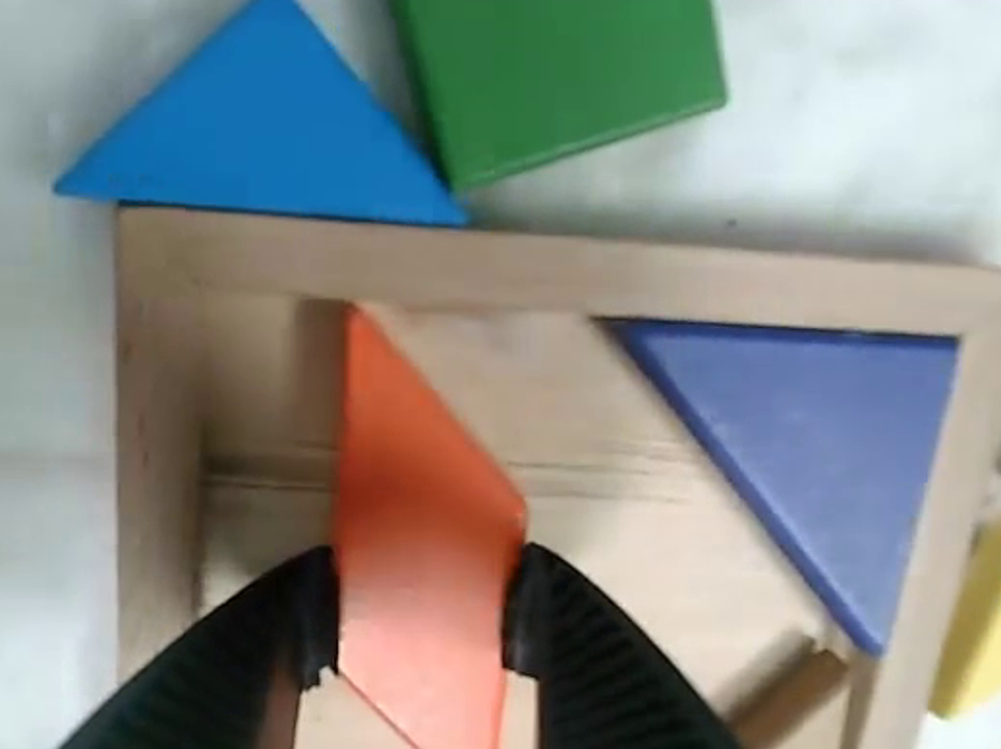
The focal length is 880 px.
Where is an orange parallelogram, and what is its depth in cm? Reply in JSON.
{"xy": [424, 549], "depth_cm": 12.5}
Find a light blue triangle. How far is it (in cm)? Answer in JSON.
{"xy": [259, 134], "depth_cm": 10.4}
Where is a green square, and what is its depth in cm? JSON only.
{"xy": [557, 64], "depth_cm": 10.7}
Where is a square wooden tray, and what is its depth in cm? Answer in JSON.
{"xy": [161, 471], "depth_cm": 11.6}
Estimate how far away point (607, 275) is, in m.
0.12
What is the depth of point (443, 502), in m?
0.12
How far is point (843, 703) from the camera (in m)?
0.14
